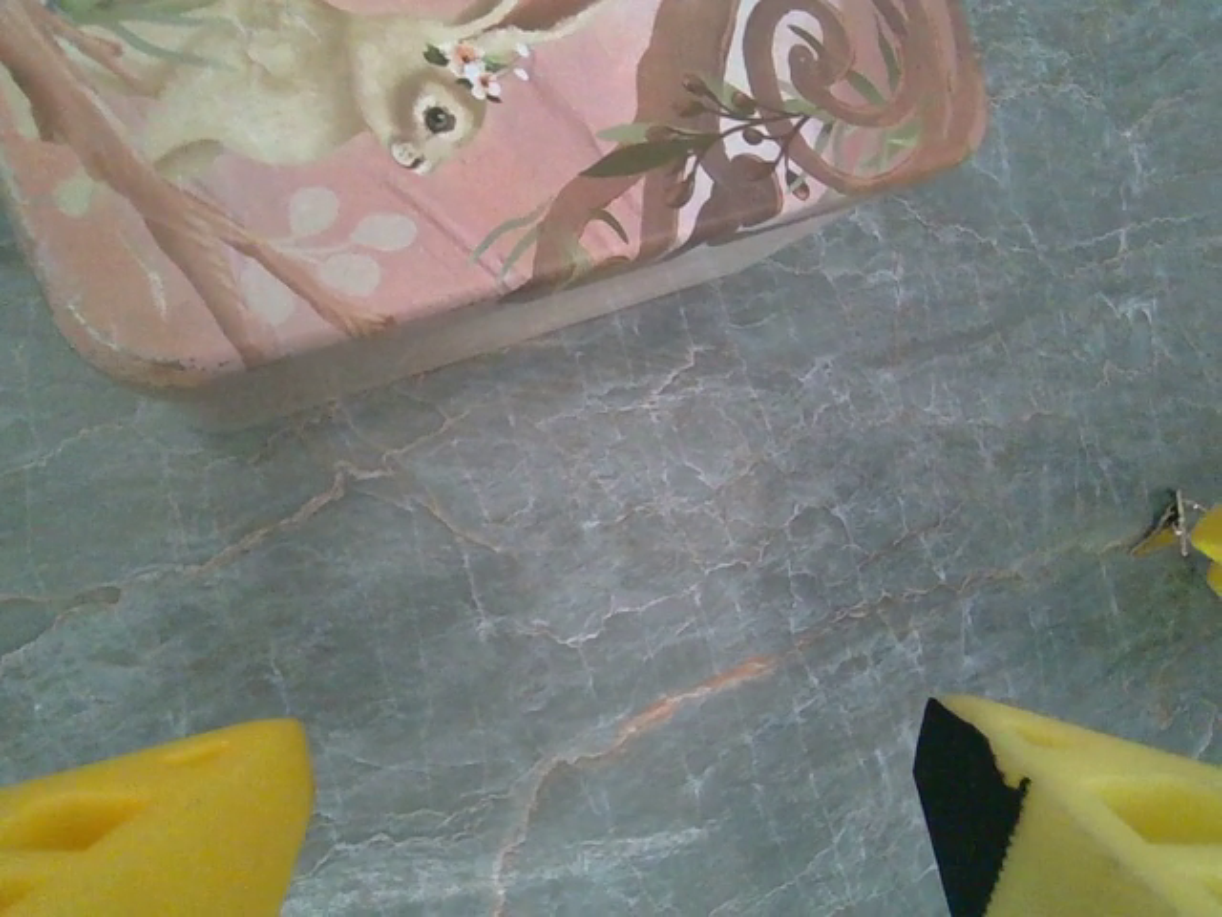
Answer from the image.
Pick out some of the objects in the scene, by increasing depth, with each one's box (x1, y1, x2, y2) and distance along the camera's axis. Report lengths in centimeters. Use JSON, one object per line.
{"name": "small yellow object", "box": [915, 697, 1222, 917], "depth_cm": 7.1}
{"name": "small yellow object", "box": [0, 720, 313, 917], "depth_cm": 7.4}
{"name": "pink decorated box", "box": [0, 0, 985, 426], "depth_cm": 10.2}

